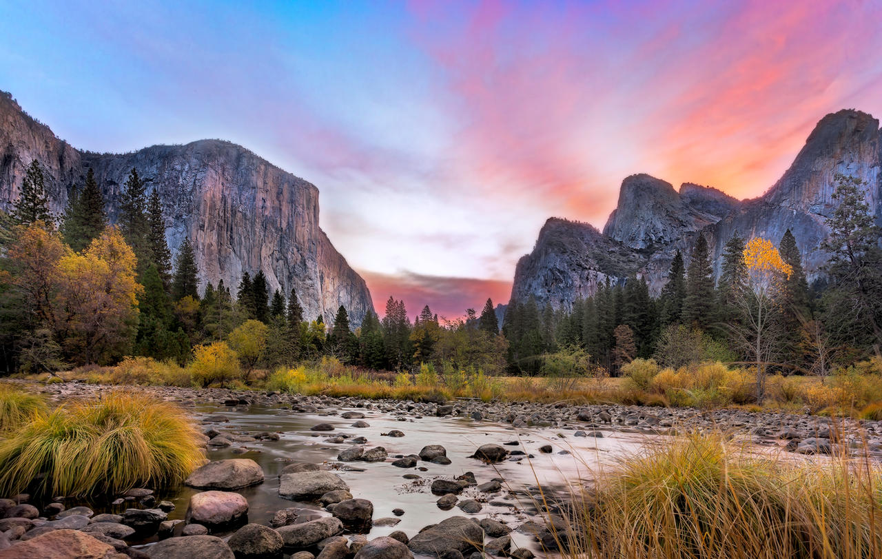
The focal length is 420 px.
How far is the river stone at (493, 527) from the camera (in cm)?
423.4
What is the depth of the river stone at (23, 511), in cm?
438.7
